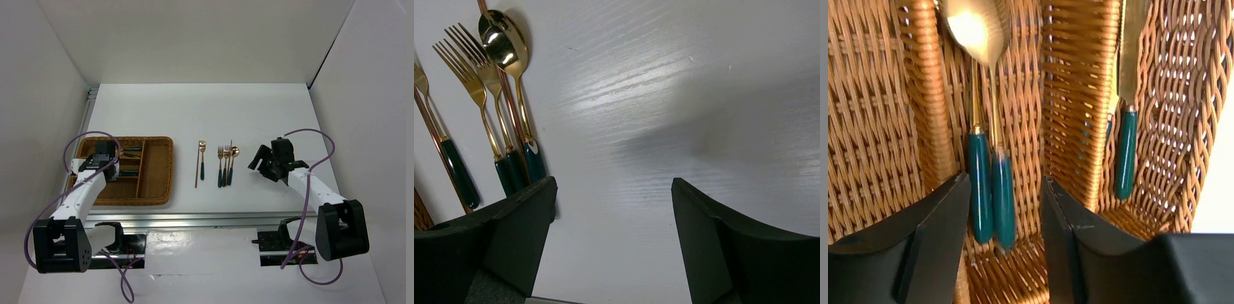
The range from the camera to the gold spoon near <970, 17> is 155 millimeters.
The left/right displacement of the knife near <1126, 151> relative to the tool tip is 94 millimeters to the right.
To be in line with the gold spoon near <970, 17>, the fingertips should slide 16 millimeters to the left.
